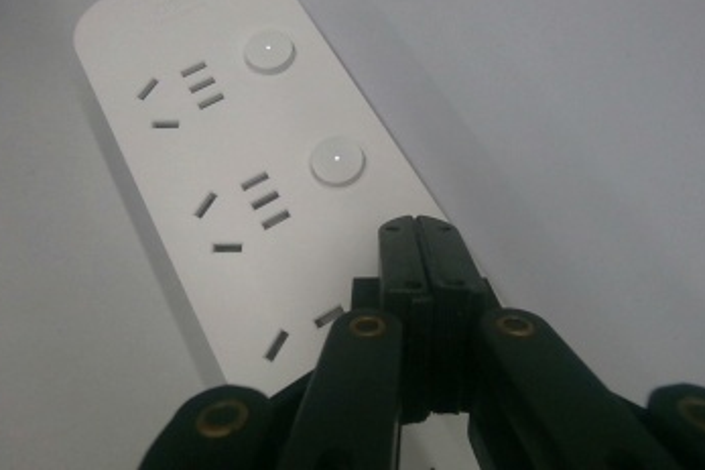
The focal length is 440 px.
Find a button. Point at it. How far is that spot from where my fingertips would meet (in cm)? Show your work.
Where the fingertips would meet: pixel (402, 251), depth: about 11.2 cm
Button: pixel (271, 49), depth: about 13.0 cm
Ahead = object depth - fingertip depth = 13.0 - 11.2 = 1.8 cm
Right of the fingertips: about -3.7 cm
Down from the fingertips: about -5.8 cm
Distance = sqrt(ahead^2 + right^2 + down^2) = sqrt(1.8^2 + (-3.7)^2 + (-5.8)^2) = 7.1 cm
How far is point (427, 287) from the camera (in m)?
0.073
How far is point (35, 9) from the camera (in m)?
0.176
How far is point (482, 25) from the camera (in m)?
0.174
